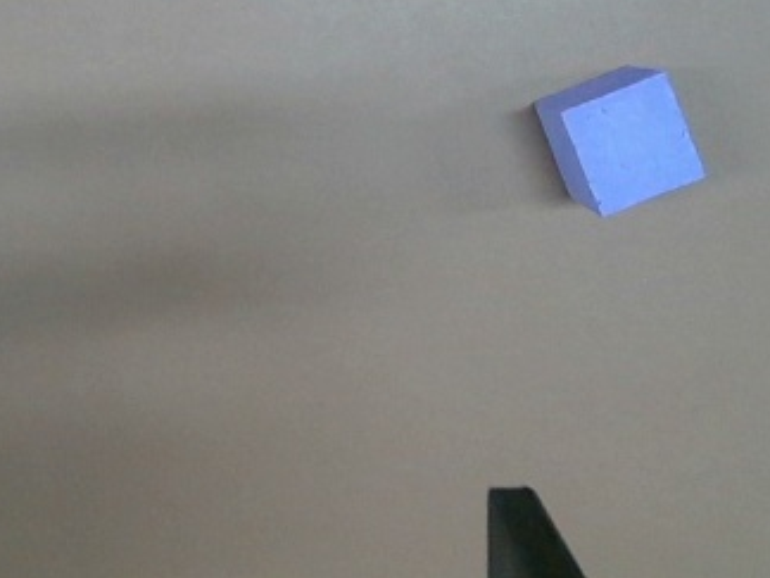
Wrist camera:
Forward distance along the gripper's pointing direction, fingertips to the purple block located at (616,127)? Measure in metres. Approximately 0.321 metres.
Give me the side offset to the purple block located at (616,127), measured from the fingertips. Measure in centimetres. Right 18.9 centimetres.
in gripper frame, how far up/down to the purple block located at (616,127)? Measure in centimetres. Up 4.4 centimetres.
